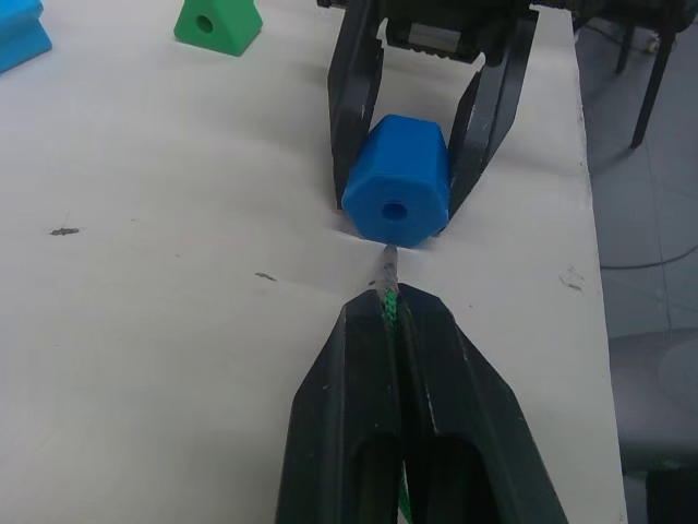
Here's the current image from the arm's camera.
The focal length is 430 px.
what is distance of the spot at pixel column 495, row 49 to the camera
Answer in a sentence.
I'd estimate 140 millimeters.
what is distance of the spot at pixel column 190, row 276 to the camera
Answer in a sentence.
I'd estimate 124 millimeters.
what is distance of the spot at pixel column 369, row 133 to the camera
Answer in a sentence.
I'd estimate 138 millimeters.
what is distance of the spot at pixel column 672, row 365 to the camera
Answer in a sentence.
I'd estimate 278 millimeters.
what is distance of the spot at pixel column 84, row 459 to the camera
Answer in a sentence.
I'd estimate 94 millimeters.
